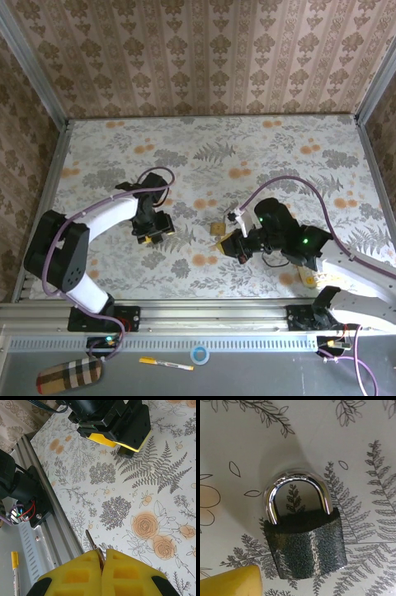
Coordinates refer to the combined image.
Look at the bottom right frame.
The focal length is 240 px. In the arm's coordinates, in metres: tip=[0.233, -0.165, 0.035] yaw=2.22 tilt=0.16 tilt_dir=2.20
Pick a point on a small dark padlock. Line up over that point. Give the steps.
Small dark padlock: pixel (306, 546)
Where the gripper would land: (331, 561)
Offset right in the image ~ -0.010 m
Offset up in the image ~ 0.009 m
Image right, in the arm's axes = (cos(yaw), sin(yaw)) = (cos(2.22), sin(2.22)) = (-0.605, 0.797)
Image up, in the arm's axes = (-sin(yaw), cos(yaw)) = (-0.797, -0.605)
Move = offset right * image right + offset up * image up = -0.010 * (-0.605, 0.797) + 0.009 * (-0.797, -0.605) = (-0.001, -0.013) m
Goal = tip + move = (0.233, -0.165) + (-0.001, -0.013) = (0.232, -0.178) m
Length of the move = sqrt((-0.001)**2 + (-0.013)**2) = 0.013 m
Lined up before moving (within 0.02 m)? 0.013 < 0.02, so yes
